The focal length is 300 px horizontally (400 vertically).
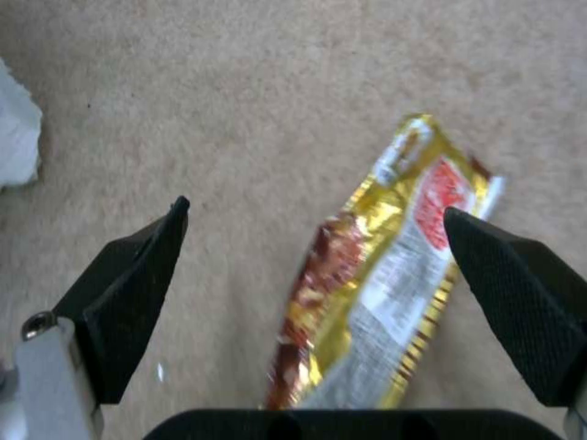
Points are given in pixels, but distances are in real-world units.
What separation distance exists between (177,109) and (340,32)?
0.112m

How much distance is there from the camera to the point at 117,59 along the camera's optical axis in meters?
0.184

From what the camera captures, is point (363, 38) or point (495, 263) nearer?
point (495, 263)

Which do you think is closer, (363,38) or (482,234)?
(482,234)

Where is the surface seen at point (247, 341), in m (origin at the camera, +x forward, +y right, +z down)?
(0.149, -0.023, 0.046)

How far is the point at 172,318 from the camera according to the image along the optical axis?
15.0cm

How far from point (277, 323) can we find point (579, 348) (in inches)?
4.49

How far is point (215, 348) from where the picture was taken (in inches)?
5.79

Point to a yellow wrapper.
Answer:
[380,281]

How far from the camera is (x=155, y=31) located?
0.615 feet

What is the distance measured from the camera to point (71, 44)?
0.187 meters

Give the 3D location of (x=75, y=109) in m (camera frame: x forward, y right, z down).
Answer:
(0.177, -0.132, -0.051)

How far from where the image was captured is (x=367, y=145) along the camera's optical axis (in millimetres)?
179

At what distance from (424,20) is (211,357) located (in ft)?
0.695

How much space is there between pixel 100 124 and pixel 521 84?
0.268 meters

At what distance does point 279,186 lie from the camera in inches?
6.66

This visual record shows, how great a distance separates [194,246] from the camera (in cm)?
15.8
